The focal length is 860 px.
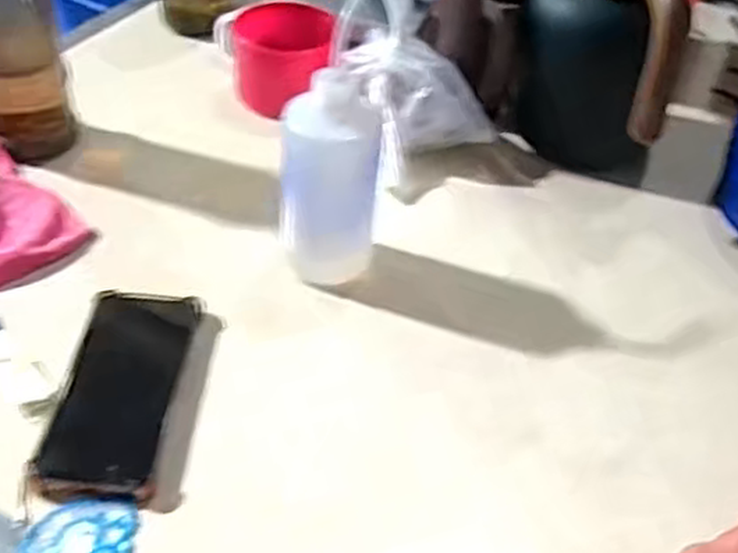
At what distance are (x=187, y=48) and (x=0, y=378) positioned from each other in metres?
0.47

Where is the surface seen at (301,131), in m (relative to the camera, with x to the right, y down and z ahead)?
(-0.046, -0.099, 0.585)

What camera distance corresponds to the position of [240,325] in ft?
2.05

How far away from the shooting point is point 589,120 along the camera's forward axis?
2.558 ft

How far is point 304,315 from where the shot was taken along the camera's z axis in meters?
0.63

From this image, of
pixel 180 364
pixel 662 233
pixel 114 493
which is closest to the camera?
pixel 114 493

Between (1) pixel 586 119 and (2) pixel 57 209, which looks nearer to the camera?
(2) pixel 57 209

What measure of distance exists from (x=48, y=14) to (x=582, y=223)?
1.585 ft

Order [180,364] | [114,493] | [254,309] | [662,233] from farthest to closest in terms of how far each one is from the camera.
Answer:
[662,233], [254,309], [180,364], [114,493]

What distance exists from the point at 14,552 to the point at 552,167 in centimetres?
55.1

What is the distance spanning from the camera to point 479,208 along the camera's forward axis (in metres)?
0.73

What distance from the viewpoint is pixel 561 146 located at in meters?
0.79

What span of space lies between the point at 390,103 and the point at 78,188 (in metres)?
0.28

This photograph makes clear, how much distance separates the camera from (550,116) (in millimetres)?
784

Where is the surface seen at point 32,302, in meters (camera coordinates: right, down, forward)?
(-0.242, 0.019, 0.621)

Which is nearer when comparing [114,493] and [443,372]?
[114,493]

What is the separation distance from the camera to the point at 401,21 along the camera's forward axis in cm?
75.2

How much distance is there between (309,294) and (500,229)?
180 mm

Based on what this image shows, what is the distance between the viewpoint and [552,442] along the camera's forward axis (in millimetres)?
567

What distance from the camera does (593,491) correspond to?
0.54 m

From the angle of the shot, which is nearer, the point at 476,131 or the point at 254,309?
the point at 254,309

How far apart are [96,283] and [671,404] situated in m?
0.42

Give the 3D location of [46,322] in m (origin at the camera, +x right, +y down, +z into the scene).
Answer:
(-0.226, 0.032, 0.606)
